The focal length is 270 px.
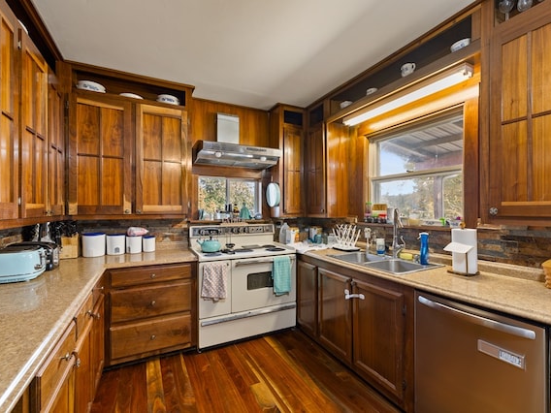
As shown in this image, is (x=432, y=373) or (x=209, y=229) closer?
(x=432, y=373)

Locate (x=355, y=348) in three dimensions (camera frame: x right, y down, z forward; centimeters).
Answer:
(63, 112, 212)

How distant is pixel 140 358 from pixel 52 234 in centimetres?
134

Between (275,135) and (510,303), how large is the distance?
9.16 feet

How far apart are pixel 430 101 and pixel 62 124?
3171 millimetres

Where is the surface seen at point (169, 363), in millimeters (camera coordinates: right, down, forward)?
(-930, 1375, 2379)

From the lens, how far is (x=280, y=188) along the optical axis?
3316 millimetres

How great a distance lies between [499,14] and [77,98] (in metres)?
3.28

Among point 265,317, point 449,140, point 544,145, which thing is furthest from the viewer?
point 265,317

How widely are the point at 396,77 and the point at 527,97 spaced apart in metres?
1.27

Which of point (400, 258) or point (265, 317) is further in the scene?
point (265, 317)

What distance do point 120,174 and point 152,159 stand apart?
0.32 metres

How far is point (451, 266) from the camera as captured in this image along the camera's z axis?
205cm

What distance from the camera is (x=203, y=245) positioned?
2754 millimetres

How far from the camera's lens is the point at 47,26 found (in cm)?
194

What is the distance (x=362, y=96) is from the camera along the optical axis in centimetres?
298

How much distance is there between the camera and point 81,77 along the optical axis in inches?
104

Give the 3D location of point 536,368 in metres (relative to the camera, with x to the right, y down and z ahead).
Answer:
(1.14, 0.71, 1.15)

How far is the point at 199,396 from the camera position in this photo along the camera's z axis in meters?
1.97

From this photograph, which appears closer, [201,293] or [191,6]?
[191,6]

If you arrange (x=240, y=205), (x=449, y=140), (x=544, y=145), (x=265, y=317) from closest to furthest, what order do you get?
(x=544, y=145), (x=449, y=140), (x=265, y=317), (x=240, y=205)

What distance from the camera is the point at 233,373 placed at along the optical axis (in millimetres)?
2226

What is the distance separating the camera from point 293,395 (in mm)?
1968
